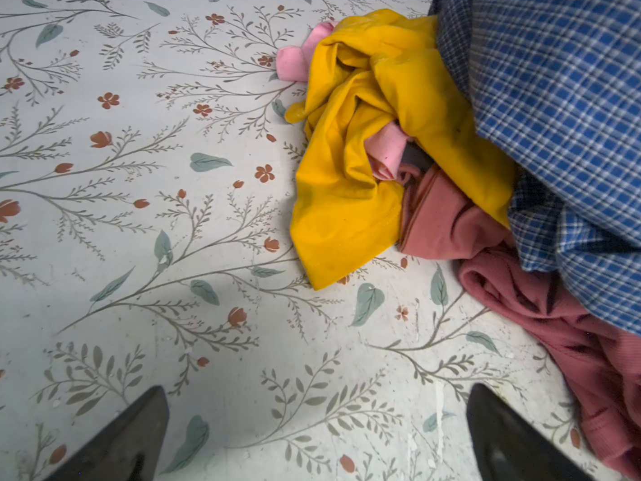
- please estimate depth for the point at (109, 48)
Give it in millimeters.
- The depth is 269 mm.
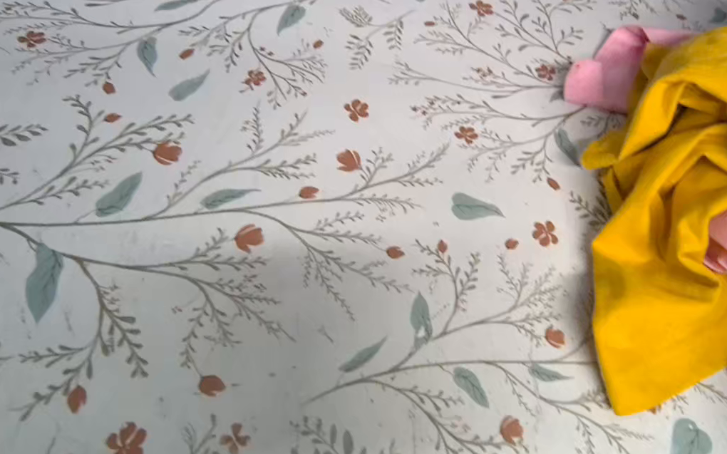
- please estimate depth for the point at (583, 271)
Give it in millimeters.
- The depth is 269 mm.
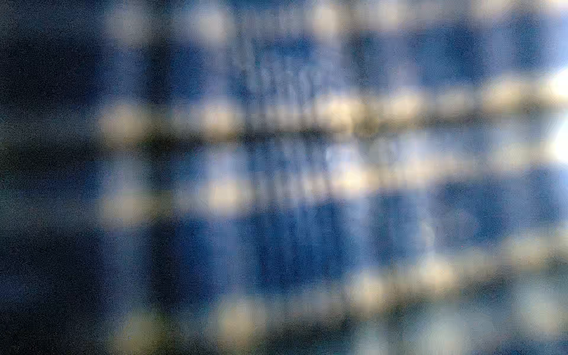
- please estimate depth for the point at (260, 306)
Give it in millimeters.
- The depth is 143 mm.
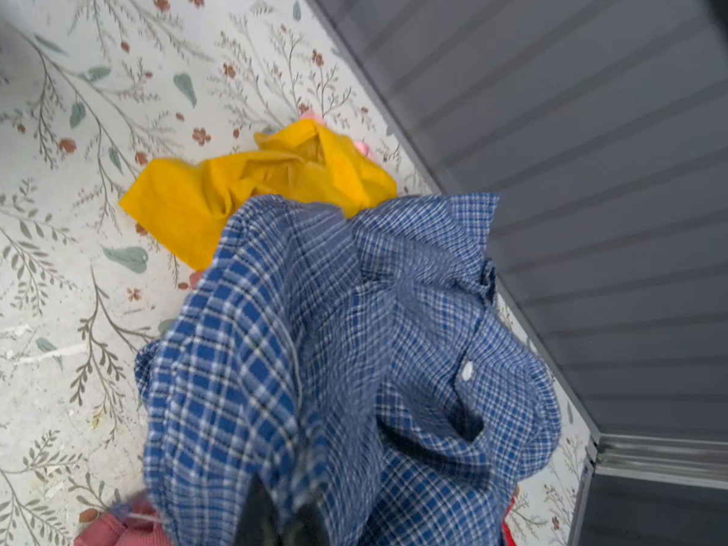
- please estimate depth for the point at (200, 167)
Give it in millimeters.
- The depth is 317 mm.
